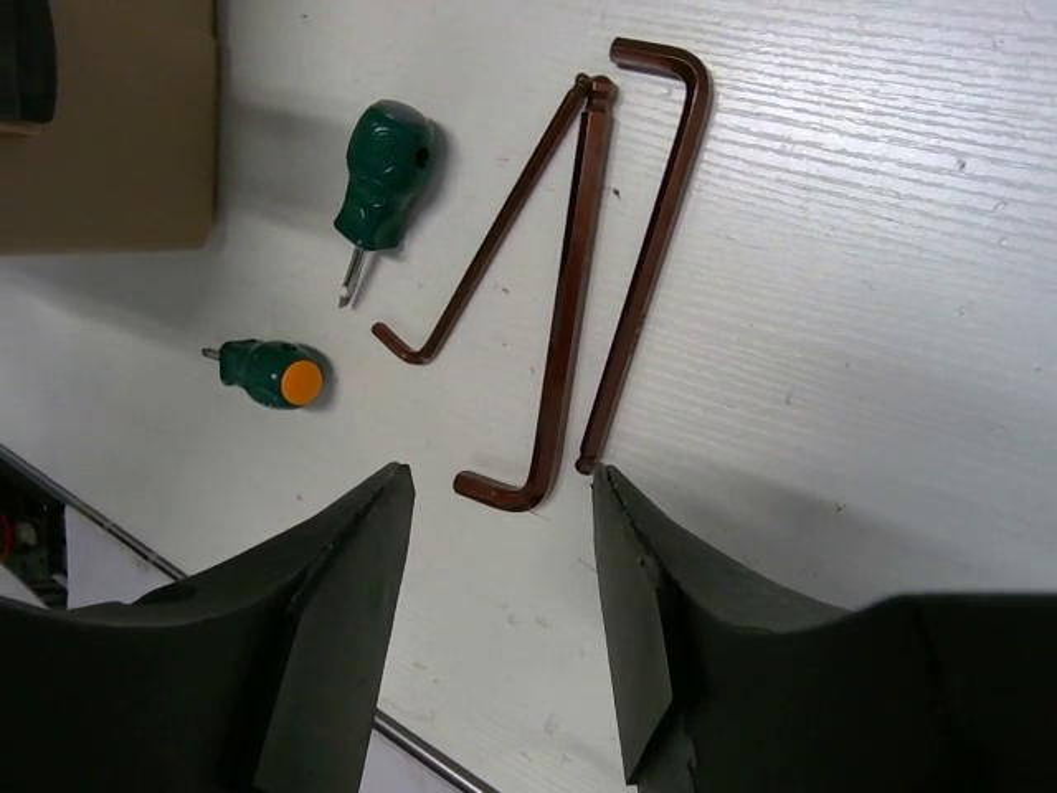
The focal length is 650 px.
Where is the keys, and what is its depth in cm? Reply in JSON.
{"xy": [570, 299], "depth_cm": 25.3}
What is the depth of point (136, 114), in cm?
29.1
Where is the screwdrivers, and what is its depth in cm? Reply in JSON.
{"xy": [265, 372], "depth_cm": 31.2}
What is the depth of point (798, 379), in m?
0.224
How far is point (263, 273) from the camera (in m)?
0.343
